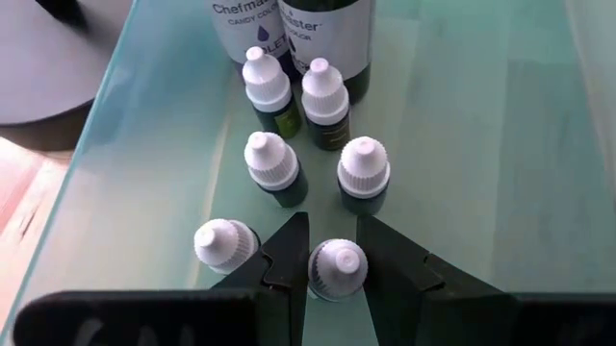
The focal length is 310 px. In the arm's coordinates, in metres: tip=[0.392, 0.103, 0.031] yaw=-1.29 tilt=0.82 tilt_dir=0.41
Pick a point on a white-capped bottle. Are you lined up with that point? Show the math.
White-capped bottle: pixel (364, 171)
Where the gripper would land, going straight down: (342, 246)
Error right in the picture ≈ 0.010 m
Error up in the picture ≈ 0.013 m
Picture right, in the arm's axes = (cos(yaw), sin(yaw)) = (cos(-1.29), sin(-1.29)) = (0.277, -0.961)
Picture up, in the arm's axes = (-sin(yaw), cos(yaw)) = (0.961, 0.277)
Move = error right × picture right + error up × picture up = 0.010 × (0.277, -0.961) + 0.013 × (0.961, 0.277) = (0.015, -0.006) m
Target = tip + move = (0.392, 0.103) + (0.015, -0.006) = (0.407, 0.097) m
Length of the move = √(0.015² + (-0.006)²) = 0.016 m
Lined up (within 0.02 m)? 0.016 < 0.02, so yes
